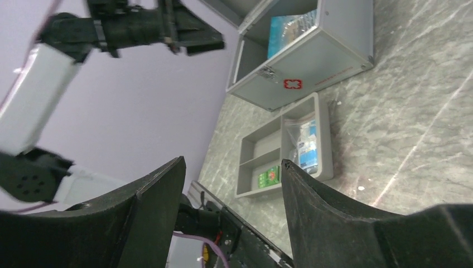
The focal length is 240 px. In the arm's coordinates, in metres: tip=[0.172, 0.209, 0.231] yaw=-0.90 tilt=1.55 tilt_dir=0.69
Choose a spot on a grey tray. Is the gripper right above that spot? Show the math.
Grey tray: pixel (266, 144)
Where the gripper would land: (424, 224)
Offset right in the picture ~ -0.226 m
Offset up in the picture ~ 0.232 m
Picture right, in the arm's axes = (cos(yaw), sin(yaw)) = (cos(-0.90), sin(-0.90)) = (0.622, -0.783)
Picture up, in the arm's axes = (-sin(yaw), cos(yaw)) = (0.783, 0.622)
Move = offset right * picture right + offset up * picture up = -0.226 * (0.622, -0.783) + 0.232 * (0.783, 0.622) = (0.041, 0.321) m
Goal = tip + move = (0.172, 0.209) + (0.041, 0.321) = (0.213, 0.530) m
Distance to move = sqrt(0.041**2 + 0.321**2) = 0.324 m
Lined up (within 0.02 m)? 0.324 >= 0.02, so no
